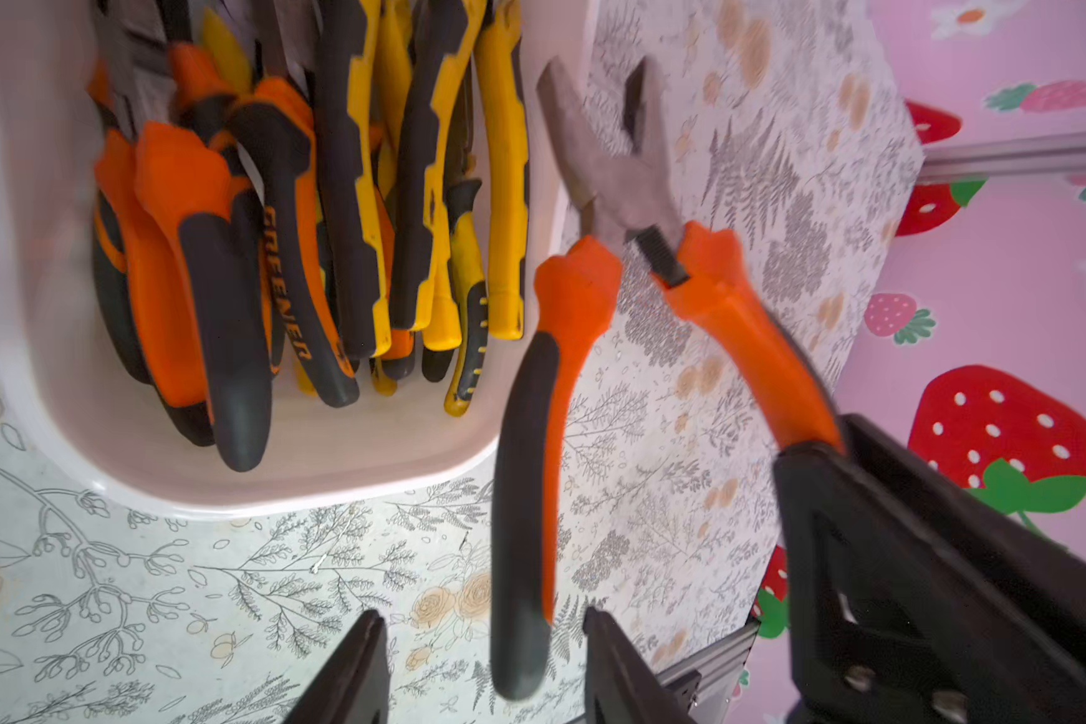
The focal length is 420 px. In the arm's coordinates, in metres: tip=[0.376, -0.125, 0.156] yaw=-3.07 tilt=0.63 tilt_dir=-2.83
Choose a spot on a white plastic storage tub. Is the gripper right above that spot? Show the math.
White plastic storage tub: at (385, 445)
Going straight down, the gripper lands at: (498, 625)
Error right in the picture ~ 0.012 m, ignoring height (the point only appears left of the landing spot because of the viewpoint)
Error up in the picture ~ -0.002 m
Picture right, in the arm's axes = (cos(yaw), sin(yaw)) = (cos(-3.07), sin(-3.07)) = (-0.997, -0.072)
Picture up, in the arm's axes = (-sin(yaw), cos(yaw)) = (0.072, -0.997)
Move = error right * picture right + error up * picture up = 0.012 * (-0.997, -0.072) + (-0.002) * (0.072, -0.997) = (-0.012, 0.001) m
Goal = tip + move = (0.376, -0.125) + (-0.012, 0.001) = (0.364, -0.124) m
Distance to move = sqrt((-0.012)**2 + 0.001**2) = 0.012 m
Lined up (within 0.02 m)? 0.012 < 0.02, so yes
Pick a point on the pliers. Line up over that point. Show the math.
Pliers: at (618, 188)
Going straight down, the gripper lands at: (498, 625)
Error right in the picture ~ 0.059 m
Error up in the picture ~ 0.090 m
Picture right, in the arm's axes = (cos(yaw), sin(yaw)) = (cos(-3.07), sin(-3.07)) = (-0.997, -0.072)
Picture up, in the arm's axes = (-sin(yaw), cos(yaw)) = (0.072, -0.997)
Move = error right * picture right + error up * picture up = 0.059 * (-0.997, -0.072) + 0.090 * (0.072, -0.997) = (-0.052, -0.094) m
Goal = tip + move = (0.376, -0.125) + (-0.052, -0.094) = (0.324, -0.219) m
Distance to move = sqrt((-0.052)**2 + (-0.094)**2) = 0.107 m
Lined up already (within 0.02 m)? 0.107 >= 0.02, so no
